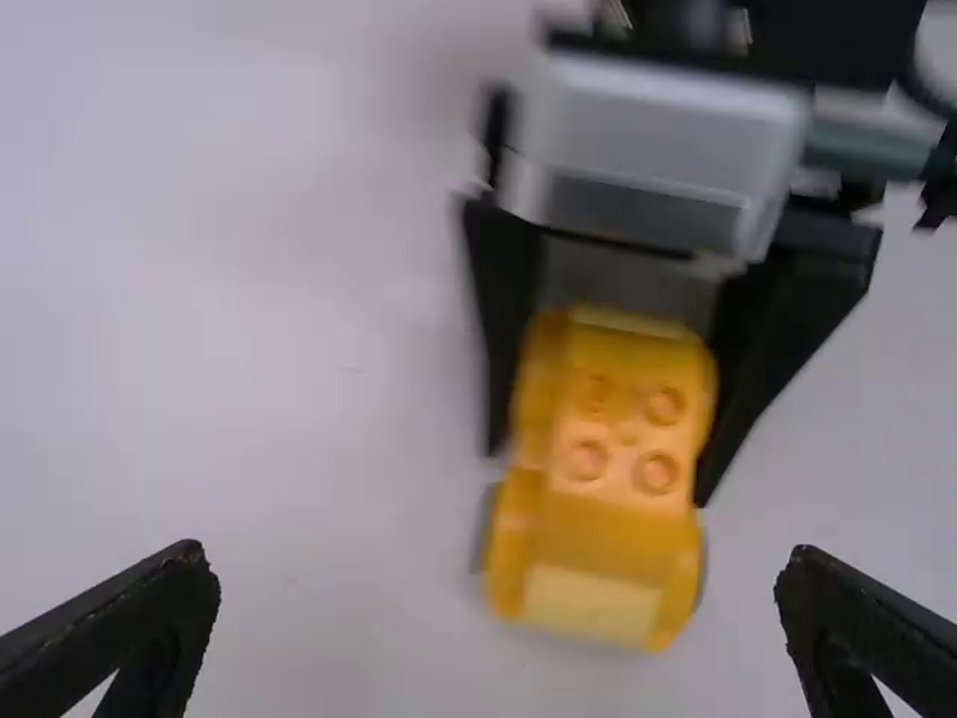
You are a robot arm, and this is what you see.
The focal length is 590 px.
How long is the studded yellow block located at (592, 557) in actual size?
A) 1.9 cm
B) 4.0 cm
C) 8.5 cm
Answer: C
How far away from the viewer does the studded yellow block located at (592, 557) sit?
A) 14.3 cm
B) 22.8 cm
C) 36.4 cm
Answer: A
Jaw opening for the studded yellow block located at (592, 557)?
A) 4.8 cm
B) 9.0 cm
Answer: A
